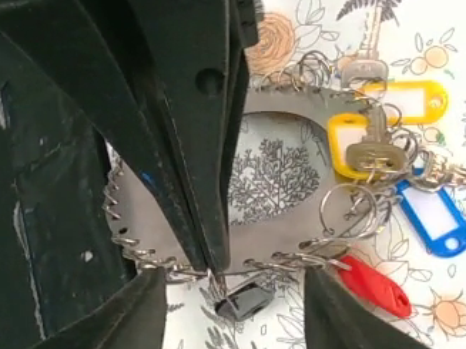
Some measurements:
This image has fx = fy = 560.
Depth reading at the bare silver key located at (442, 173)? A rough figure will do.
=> 278 mm.
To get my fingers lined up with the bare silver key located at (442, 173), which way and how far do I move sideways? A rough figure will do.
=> 102 mm to the right.
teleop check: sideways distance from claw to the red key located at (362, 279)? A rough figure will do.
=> 59 mm to the right.
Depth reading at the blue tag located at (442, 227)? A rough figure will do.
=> 272 mm.
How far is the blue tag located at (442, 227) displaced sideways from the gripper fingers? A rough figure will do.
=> 100 mm to the right.
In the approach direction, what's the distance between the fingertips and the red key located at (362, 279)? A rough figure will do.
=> 62 mm.
